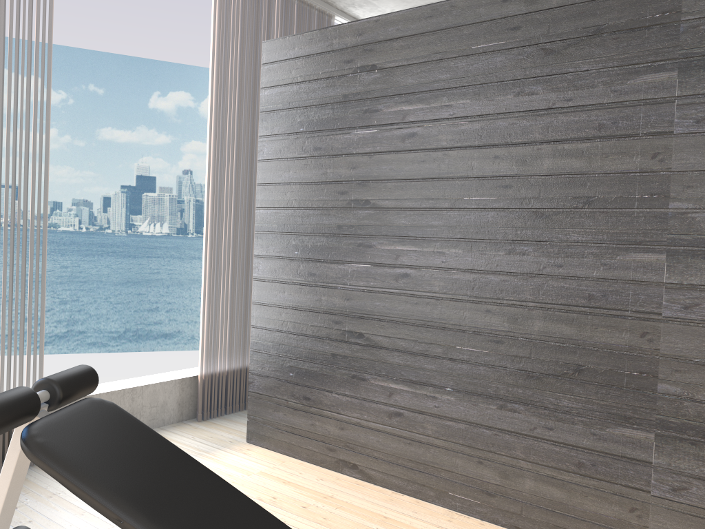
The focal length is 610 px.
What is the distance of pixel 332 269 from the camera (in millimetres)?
2941

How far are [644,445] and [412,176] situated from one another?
138cm

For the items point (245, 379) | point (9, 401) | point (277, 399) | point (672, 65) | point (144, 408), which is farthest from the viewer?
point (245, 379)

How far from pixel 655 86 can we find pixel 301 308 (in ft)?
5.98

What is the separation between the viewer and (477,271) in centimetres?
250

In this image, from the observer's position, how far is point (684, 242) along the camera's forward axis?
2.05 metres

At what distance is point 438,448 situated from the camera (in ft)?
8.53

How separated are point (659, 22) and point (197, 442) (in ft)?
9.32

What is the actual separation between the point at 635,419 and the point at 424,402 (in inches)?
33.4

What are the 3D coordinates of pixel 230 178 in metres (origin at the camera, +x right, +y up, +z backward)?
(-0.74, 0.52, -3.72)

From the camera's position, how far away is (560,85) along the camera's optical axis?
229 cm

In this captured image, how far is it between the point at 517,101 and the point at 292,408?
5.95 ft

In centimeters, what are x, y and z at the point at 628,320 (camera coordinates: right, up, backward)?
(97, -20, -215)

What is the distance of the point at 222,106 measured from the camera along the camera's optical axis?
364cm

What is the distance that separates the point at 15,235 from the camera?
93.5 feet

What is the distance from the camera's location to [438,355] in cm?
260

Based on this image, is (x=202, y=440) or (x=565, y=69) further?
(x=202, y=440)

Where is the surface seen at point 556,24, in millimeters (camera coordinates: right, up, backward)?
(769, 904, -2300)

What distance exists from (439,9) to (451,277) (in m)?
1.14

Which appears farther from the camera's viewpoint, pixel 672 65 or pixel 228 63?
pixel 228 63

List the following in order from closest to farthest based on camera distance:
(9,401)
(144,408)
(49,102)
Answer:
(9,401)
(49,102)
(144,408)

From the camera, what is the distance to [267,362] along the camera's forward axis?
3203 millimetres

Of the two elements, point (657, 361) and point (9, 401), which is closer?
point (9, 401)
